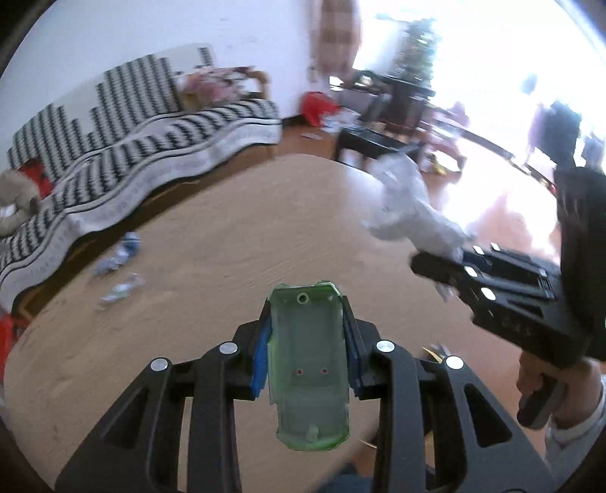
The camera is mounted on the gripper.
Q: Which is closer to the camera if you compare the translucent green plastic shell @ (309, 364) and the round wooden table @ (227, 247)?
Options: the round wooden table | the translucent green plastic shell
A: the translucent green plastic shell
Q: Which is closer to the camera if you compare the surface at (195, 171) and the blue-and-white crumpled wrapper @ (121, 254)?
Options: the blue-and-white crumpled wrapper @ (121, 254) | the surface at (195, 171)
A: the blue-and-white crumpled wrapper @ (121, 254)
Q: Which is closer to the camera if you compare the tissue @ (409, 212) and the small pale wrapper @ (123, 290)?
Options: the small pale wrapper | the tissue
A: the tissue
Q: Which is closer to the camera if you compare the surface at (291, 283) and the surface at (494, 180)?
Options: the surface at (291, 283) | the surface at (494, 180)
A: the surface at (291, 283)
